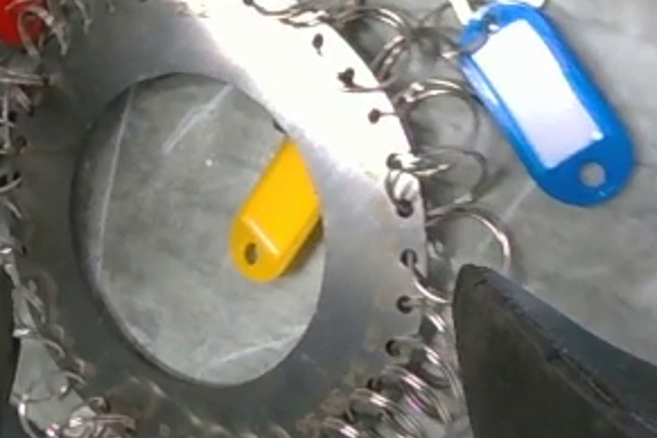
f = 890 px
If the photo were read like a map with north at the top, which of the yellow key at pixel x=278, y=220 or the blue tag at pixel x=570, y=136 would be further north?
Answer: The blue tag.
If the picture stays fixed, which way must the frame move to put the grey metal disc at pixel x=208, y=34 in the centre, right or left?
Answer: Left.
Which of the grey metal disc at pixel x=208, y=34 or the blue tag at pixel x=570, y=136 would leave less free room in a box after being packed?
Answer: The grey metal disc.
If a spotlight sweeping sideways lit the blue tag at pixel x=570, y=136 first and then the yellow key at pixel x=278, y=220, which way was it moving, left or right?
Answer: Left.
If you rescaled a life-size picture of the yellow key at pixel x=278, y=220 to the real size of the grey metal disc at pixel x=208, y=34, would it get bigger?
Answer: Yes.
To bring the blue tag at pixel x=570, y=136 toward the grey metal disc at pixel x=208, y=34, should the gripper drag it rightward in the image?
Answer: No.
